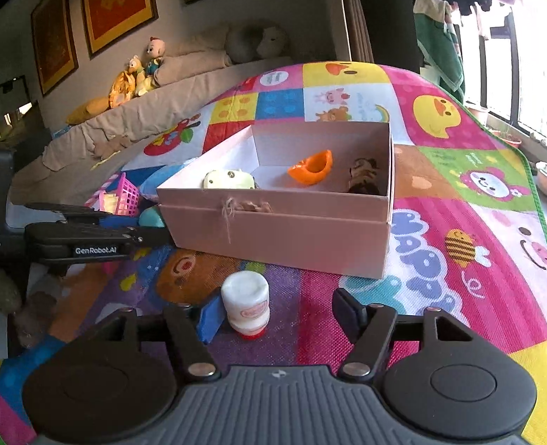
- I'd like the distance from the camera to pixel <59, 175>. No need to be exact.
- Roughly 136cm
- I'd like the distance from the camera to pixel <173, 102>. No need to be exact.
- Roughly 126cm
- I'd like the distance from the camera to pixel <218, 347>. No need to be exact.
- Roughly 16cm
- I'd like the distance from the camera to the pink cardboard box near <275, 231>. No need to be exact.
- Roughly 19cm
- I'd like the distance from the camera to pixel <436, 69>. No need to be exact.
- Roughly 104cm
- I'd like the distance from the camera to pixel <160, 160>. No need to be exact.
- Roughly 49cm
